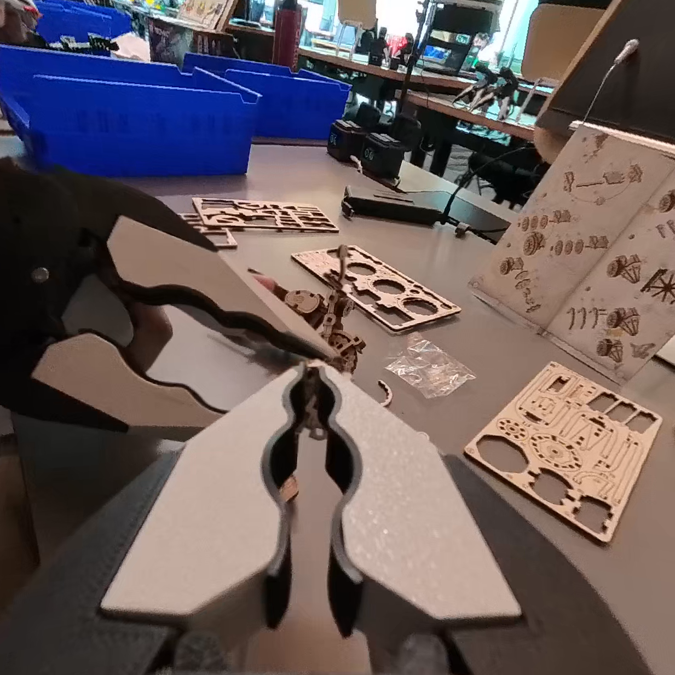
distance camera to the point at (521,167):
206.9 centimetres.
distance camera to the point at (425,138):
244.4 centimetres.
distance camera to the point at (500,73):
202.7 centimetres.
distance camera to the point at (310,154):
89.9 centimetres.
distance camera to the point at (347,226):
60.2 centimetres.
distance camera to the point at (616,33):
48.0 centimetres.
